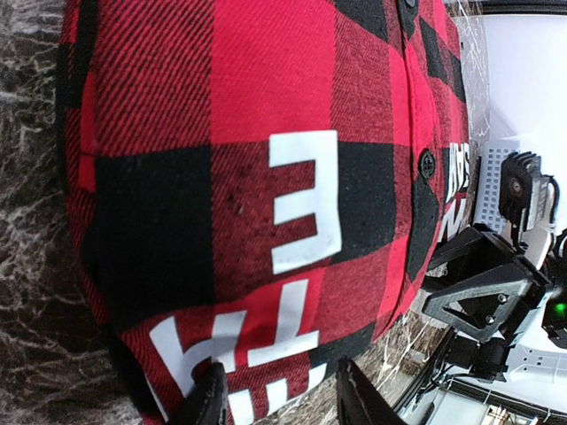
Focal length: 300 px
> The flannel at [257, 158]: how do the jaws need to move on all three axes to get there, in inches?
0.3 inches left, 2.8 inches up, 0.2 inches forward.
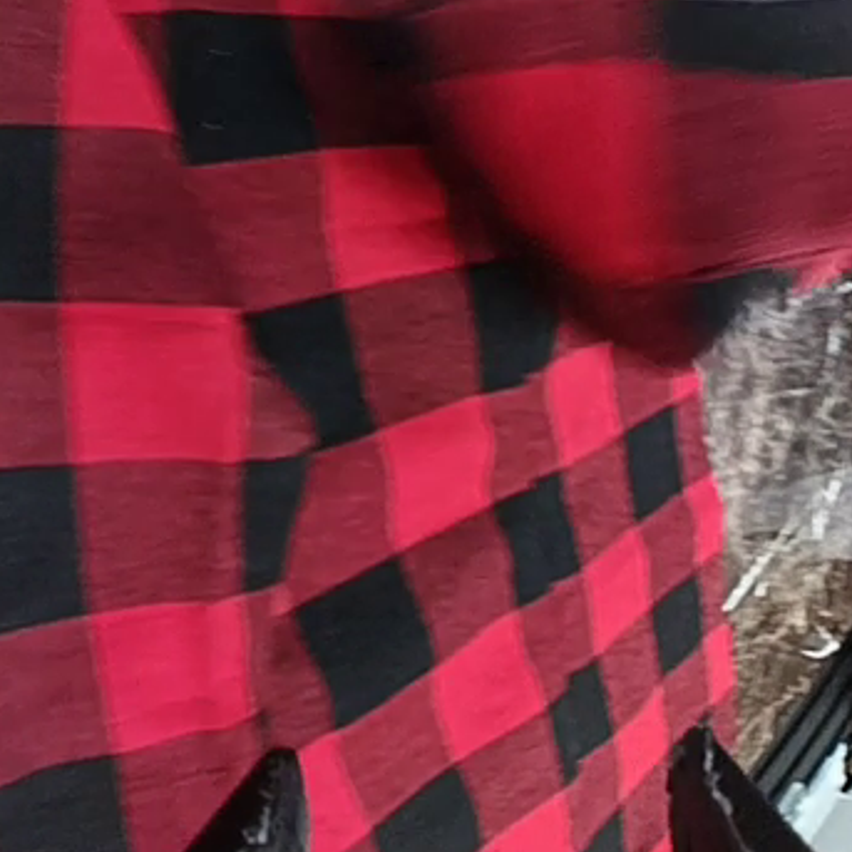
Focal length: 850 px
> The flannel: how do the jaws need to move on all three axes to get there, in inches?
2.4 inches left, 0.1 inches up, 3.7 inches forward.
